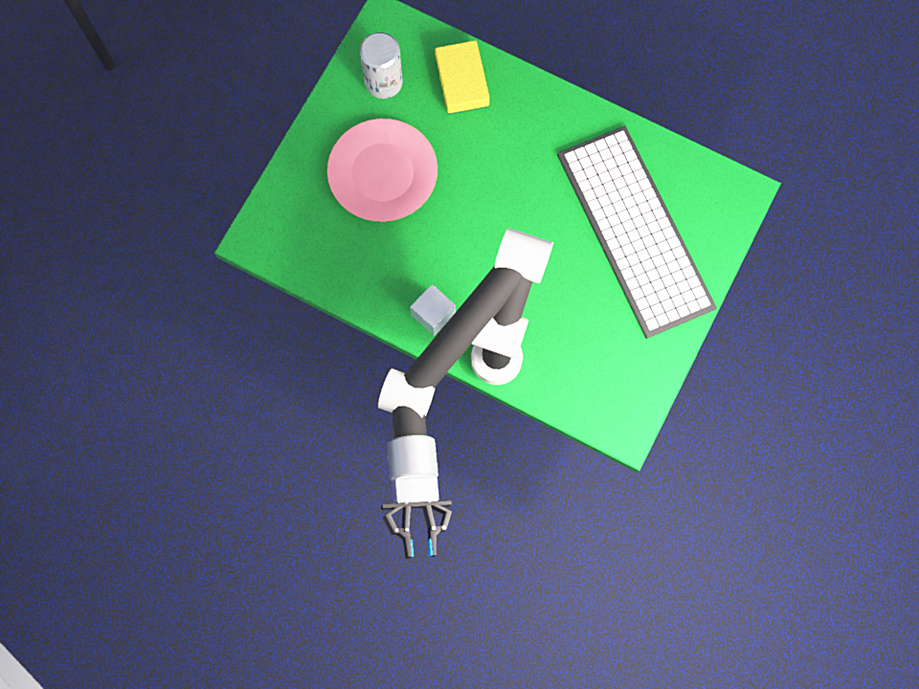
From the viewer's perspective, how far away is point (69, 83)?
9.650ft

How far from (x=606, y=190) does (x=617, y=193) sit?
20mm

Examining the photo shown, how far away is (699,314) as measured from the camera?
203.8 centimetres

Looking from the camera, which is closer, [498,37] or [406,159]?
[406,159]

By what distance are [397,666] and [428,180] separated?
1097 mm

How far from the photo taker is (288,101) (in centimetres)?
293.0

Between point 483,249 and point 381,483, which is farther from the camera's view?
point 381,483

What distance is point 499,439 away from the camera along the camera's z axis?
2.73 meters

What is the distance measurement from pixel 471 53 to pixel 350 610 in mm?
1218

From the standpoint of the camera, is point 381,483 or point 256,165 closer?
point 381,483

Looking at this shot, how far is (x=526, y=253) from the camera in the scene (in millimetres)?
1765

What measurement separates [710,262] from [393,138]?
0.58m

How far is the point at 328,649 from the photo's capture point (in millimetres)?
2618

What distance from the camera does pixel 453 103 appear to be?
6.917ft

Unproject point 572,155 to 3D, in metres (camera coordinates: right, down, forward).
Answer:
(0.195, -0.324, 2.104)

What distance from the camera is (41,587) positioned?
2650mm

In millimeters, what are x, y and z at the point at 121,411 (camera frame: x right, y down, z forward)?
(-757, 151, 2745)

